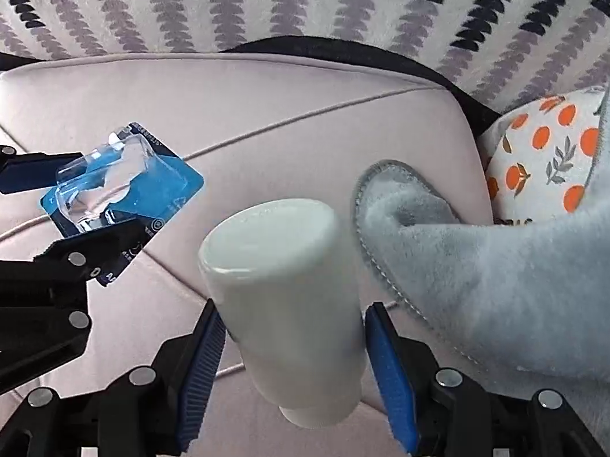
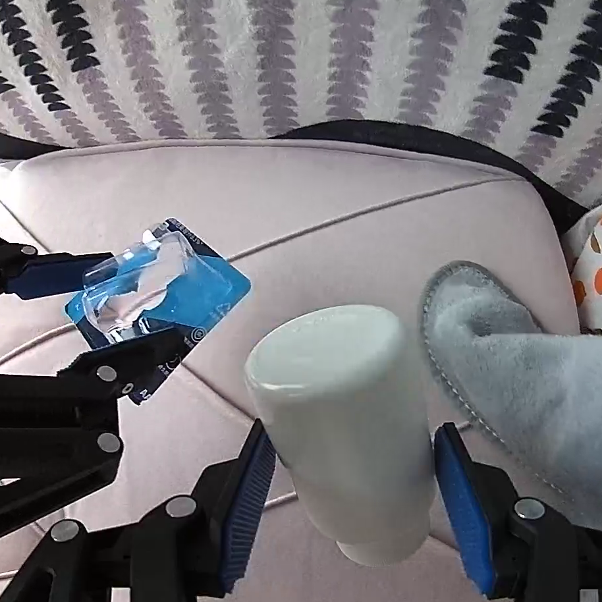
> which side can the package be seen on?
Left
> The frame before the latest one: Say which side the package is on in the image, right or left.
Left
